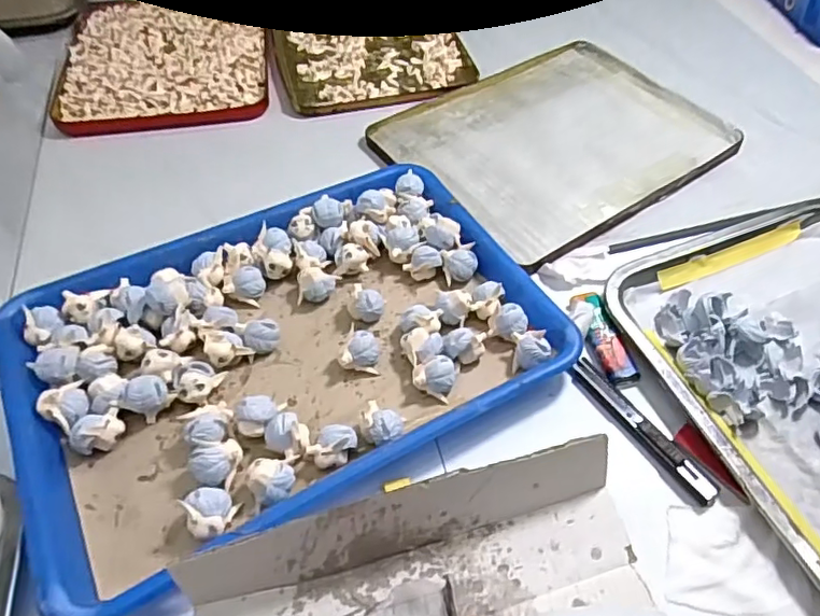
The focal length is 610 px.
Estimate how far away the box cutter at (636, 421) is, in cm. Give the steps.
Edge pixels: (577, 361), (715, 501)
Actual size across the view: about 12.7 cm
Size in pixels = sqrt((715 - 577)^2 + (501 - 361)^2) = 197 px
Distance = focal length * actual size / size in pixels = 610 * 12.7 / 197 = 39.3 cm
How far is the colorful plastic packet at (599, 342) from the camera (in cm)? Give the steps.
Edge pixels: (579, 295), (624, 382)
Actual size across the view: about 7.0 cm
Size in pixels = sqrt((624 - 579)^2 + (382 - 295)^2) = 98 px
Distance = focal length * actual size / size in pixels = 610 * 7.0 / 98 = 43.6 cm
